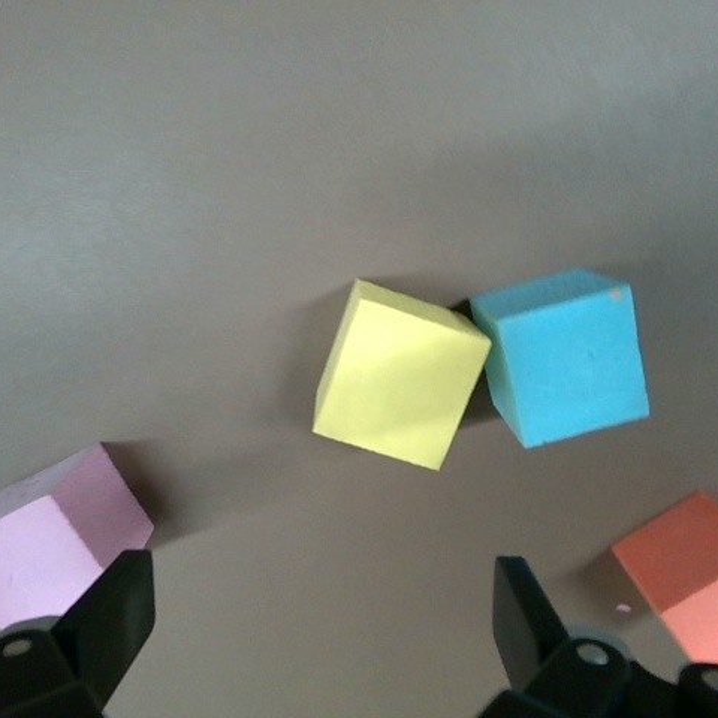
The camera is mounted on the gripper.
**If a cursor that belongs on the light blue block near (x=563, y=367) sat on the orange block near (x=717, y=584) instead, which way would it be off, left or right?**
right

**Sweeping a sheet leftward across the whole view, which ends up covered last: the purple block near (x=29, y=554) or the light blue block near (x=563, y=367)?**
the purple block

**Suppose the picture is rotated 270 degrees counterclockwise. Is the purple block near (x=29, y=554) then in the top or bottom half?**
top

**If y grows downward from the top of the photo, does the yellow block near (x=407, y=358) have a smaller y than the orange block near (x=717, y=584)?**
yes

**Which horizontal direction in the image must a gripper holding the yellow block near (x=407, y=358) go to deliver it to the orange block near (x=717, y=584), left or right?**
right

